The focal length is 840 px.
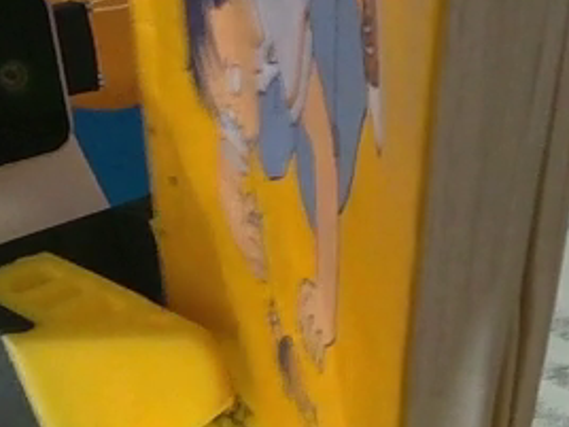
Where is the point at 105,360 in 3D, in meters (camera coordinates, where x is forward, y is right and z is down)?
(0.157, -0.032, 0.027)

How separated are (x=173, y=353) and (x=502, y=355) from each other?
10.4 cm

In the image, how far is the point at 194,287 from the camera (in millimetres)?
175

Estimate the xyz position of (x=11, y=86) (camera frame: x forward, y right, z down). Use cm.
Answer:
(21.7, -6.5, -3.0)

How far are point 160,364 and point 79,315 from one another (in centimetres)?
2.0

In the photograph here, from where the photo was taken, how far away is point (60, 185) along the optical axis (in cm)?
22.7

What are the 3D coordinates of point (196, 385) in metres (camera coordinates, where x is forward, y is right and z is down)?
(0.158, -0.016, 0.032)

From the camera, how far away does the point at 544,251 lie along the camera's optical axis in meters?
0.06

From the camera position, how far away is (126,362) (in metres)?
0.16

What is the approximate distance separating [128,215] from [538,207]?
0.584 ft

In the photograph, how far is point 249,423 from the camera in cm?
16.1

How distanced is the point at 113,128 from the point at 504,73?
2.367 ft

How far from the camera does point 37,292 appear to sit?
0.18m

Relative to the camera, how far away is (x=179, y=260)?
18.0cm

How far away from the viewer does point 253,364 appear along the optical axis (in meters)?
0.15

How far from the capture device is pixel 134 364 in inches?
6.19
